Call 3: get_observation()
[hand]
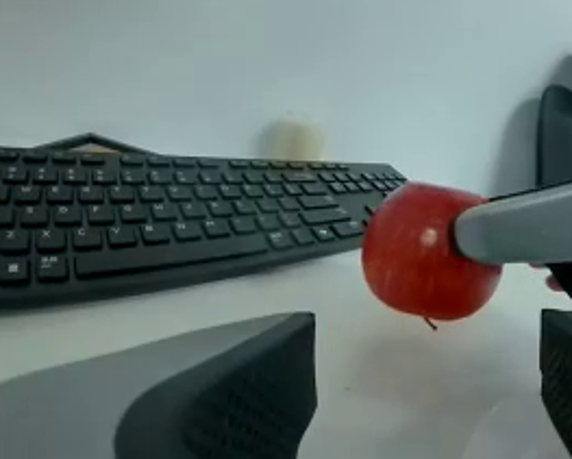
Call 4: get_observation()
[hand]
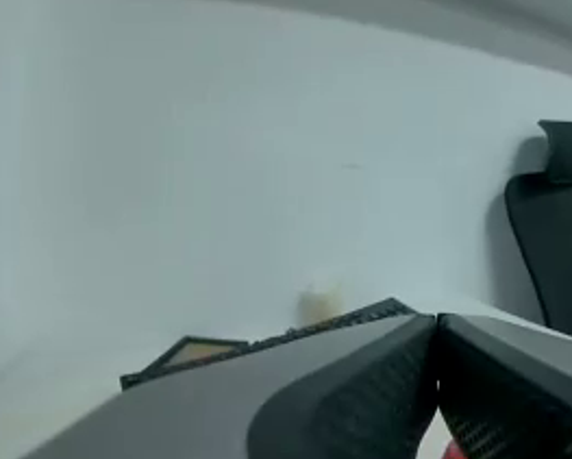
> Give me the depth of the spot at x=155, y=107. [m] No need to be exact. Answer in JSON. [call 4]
{"result_m": 0.56}
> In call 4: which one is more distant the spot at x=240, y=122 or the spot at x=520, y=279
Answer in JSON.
{"result": "spot at x=520, y=279"}
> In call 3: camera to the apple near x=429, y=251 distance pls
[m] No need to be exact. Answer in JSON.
{"result_m": 0.14}
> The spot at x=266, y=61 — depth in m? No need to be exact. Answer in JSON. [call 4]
{"result_m": 0.57}
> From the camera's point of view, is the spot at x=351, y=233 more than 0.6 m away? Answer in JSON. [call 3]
{"result": false}
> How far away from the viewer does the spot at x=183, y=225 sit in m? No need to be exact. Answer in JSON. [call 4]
{"result_m": 0.59}
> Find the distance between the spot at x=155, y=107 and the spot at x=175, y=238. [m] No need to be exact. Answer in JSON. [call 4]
{"result_m": 0.21}
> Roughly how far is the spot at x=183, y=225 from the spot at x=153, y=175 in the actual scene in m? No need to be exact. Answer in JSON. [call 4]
{"result_m": 0.09}
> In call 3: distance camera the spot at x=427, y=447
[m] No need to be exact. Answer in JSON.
{"result_m": 0.14}
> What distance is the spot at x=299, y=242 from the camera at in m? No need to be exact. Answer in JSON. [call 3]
{"result_m": 0.25}
